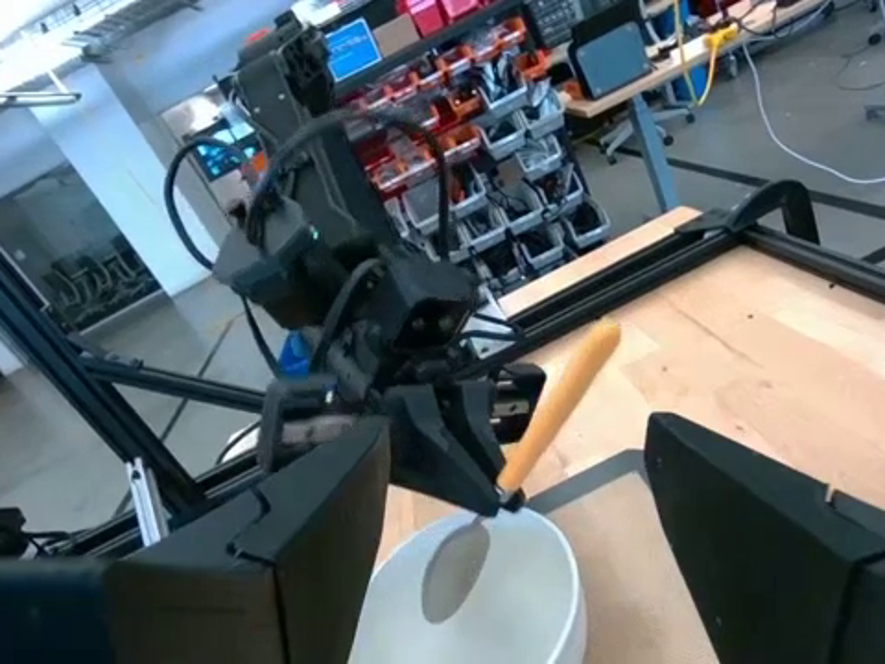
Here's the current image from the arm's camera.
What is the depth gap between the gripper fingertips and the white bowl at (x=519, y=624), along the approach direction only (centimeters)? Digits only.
20.6

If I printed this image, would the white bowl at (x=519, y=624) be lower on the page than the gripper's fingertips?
yes

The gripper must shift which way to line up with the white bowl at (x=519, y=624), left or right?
right

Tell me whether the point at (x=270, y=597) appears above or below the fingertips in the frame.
below

